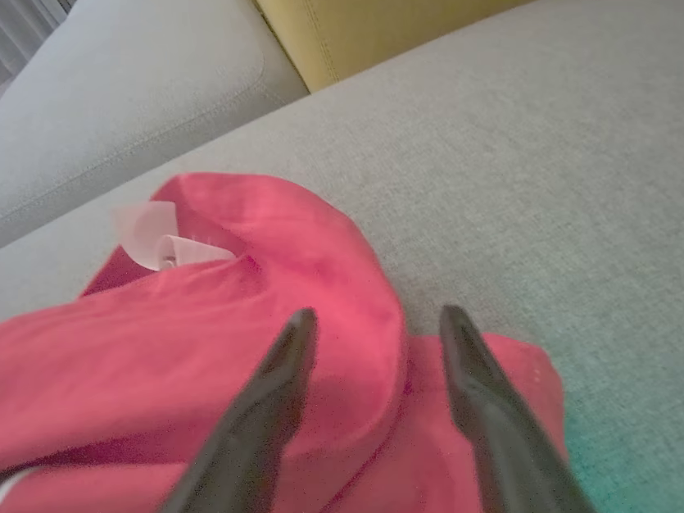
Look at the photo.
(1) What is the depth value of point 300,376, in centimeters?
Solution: 8.9 cm
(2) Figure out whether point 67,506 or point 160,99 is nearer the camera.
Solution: Point 67,506
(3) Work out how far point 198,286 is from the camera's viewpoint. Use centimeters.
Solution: 15.2 cm
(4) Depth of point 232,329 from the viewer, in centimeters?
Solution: 13.0 cm
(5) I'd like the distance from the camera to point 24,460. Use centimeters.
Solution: 9.7 cm
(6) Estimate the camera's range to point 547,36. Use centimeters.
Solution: 27.0 cm
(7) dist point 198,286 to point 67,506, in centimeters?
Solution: 7.9 cm
